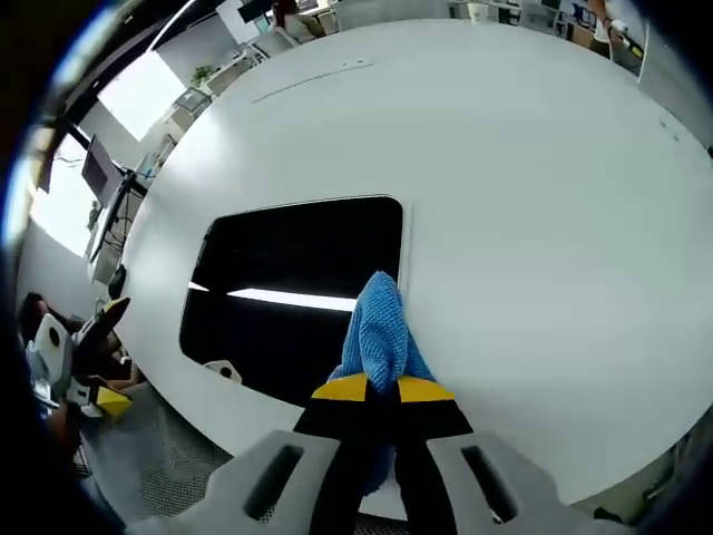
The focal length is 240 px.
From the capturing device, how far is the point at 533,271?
12.8cm

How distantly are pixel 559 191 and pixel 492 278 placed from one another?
0.360ft

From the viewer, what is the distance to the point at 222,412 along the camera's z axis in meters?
0.148

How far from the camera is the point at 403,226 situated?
0.161m

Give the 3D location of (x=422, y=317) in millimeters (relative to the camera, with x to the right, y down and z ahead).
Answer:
(33, 29, 138)

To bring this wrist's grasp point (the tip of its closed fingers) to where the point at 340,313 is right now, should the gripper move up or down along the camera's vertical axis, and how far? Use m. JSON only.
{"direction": "up", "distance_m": 0.027}

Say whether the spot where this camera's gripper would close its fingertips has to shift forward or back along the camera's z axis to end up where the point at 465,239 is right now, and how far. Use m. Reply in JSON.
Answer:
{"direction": "forward", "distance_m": 0.021}

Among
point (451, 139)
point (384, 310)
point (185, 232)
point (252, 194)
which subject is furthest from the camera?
point (185, 232)

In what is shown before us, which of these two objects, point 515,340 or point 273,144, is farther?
point 273,144

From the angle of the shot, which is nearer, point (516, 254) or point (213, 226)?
point (516, 254)

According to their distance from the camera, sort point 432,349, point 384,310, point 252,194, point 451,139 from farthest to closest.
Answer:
1. point 252,194
2. point 451,139
3. point 432,349
4. point 384,310

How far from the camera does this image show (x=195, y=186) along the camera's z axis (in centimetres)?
29.0

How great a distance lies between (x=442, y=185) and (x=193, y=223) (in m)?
0.309

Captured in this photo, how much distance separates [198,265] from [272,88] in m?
0.431

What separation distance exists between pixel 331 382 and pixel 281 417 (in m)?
0.086

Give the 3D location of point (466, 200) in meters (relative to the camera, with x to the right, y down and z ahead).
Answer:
(0.073, -0.052, 0.158)

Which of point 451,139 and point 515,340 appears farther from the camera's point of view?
point 451,139

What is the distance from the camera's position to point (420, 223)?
161 mm

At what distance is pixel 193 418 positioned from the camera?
152 millimetres

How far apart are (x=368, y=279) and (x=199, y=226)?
0.241 meters

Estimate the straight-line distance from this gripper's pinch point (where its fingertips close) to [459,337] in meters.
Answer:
0.045

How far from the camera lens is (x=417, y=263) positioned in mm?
151

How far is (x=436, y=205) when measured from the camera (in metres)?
0.163

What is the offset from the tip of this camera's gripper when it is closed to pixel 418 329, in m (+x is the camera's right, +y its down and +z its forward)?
(0.019, -0.020, 0.009)

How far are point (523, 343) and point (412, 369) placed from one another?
0.240 ft

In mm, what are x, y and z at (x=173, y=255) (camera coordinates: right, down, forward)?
(-274, -20, 242)

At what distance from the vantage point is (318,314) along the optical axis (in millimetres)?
151
